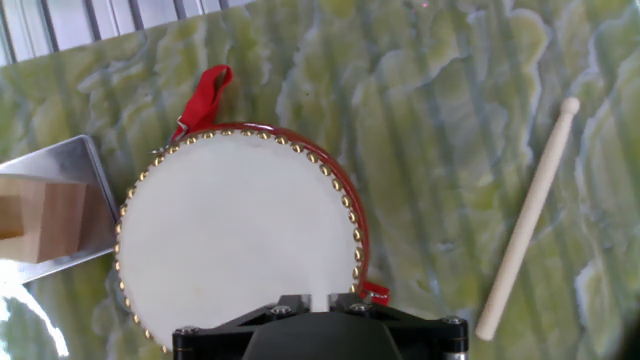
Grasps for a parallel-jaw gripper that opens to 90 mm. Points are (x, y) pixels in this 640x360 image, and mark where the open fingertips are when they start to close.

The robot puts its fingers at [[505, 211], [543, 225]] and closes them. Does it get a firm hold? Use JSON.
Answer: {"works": true}

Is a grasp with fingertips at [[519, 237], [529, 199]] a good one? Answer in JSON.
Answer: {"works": false, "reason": "too_narrow"}

